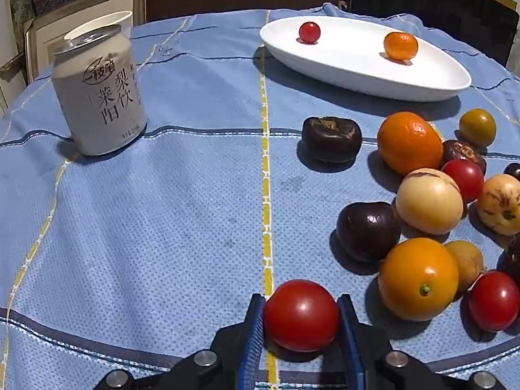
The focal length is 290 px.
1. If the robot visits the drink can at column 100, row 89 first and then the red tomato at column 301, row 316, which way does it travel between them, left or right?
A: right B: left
A
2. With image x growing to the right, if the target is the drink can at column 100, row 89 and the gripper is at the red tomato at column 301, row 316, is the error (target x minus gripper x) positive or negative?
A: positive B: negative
B
